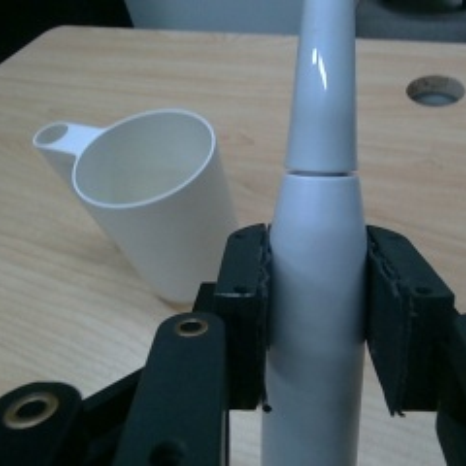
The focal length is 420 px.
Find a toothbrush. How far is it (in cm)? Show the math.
Location: (313, 253)
Edge pixels: (270, 231), (365, 235)
Apparent size = sqrt((365 - 270)^2 + (235 - 231)^2) = 95 px
Real size: about 2.0 cm
Distance from the camera = focal length * real size / apparent size = 420 * 2.0 / 95 = 8.8 cm
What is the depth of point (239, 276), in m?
0.080
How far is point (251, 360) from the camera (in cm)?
7.6
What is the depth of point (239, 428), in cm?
21.8
